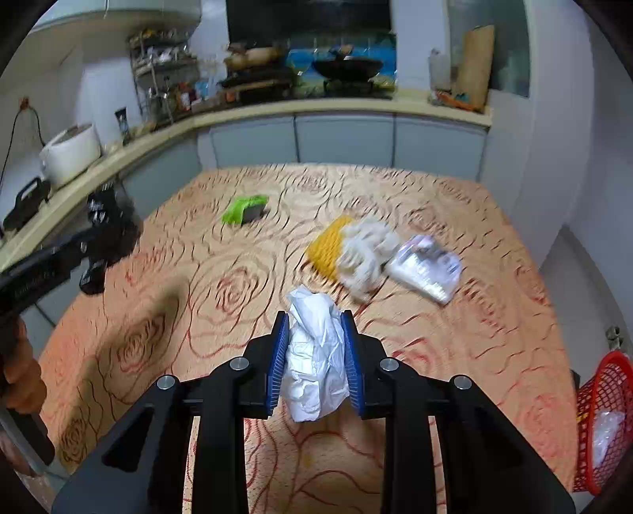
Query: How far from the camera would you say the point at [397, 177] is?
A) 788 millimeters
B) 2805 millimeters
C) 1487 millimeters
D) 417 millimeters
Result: D
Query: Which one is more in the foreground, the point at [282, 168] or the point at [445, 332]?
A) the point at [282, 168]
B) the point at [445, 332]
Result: B
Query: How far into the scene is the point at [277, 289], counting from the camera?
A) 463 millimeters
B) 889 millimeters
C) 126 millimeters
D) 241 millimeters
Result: D
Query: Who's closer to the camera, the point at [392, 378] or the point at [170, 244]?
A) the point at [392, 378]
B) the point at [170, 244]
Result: A
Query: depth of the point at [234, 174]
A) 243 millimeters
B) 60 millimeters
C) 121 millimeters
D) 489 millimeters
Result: D
